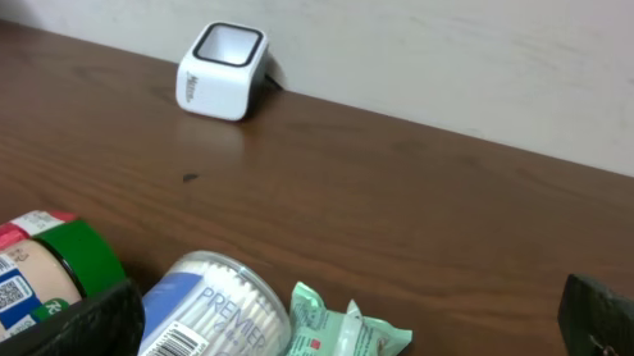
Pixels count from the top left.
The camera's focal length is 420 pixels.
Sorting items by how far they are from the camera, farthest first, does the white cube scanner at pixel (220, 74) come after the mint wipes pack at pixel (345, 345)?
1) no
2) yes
1
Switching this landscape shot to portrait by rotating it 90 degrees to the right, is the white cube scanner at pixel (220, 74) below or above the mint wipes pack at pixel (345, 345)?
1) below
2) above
2
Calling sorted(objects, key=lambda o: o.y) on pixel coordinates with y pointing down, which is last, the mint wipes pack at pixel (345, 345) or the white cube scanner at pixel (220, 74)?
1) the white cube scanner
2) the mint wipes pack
2
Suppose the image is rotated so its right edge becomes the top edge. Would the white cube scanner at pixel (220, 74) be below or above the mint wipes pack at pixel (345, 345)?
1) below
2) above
1
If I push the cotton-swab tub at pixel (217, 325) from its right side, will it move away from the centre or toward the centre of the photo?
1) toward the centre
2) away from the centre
2
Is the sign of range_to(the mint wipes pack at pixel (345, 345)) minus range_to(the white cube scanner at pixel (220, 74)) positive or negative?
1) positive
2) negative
2
